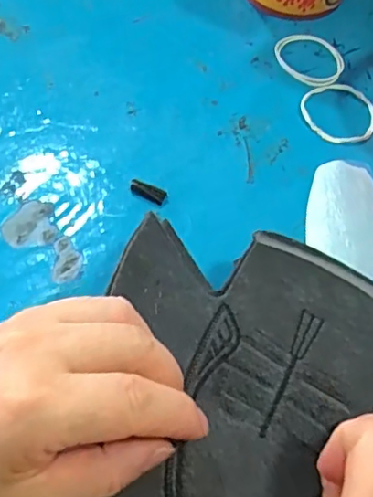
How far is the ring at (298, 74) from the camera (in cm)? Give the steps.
Opposite edges: (276, 60), (344, 60)
Physical span ~ 5.6 cm
Span in the image = 344 - 276 = 68 px
Focal length ~ 560 px
Distance = focal length * physical span / span in the image = 560 * 5.6 / 68 = 46.1 cm
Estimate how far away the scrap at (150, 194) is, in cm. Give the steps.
Opposite edges: (130, 184), (165, 200)
Physical span ~ 2.7 cm
Span in the image = sqrt((165 - 130)**2 + (200 - 184)**2) = 38 px
Distance = focal length * physical span / span in the image = 560 * 2.7 / 38 = 39.8 cm
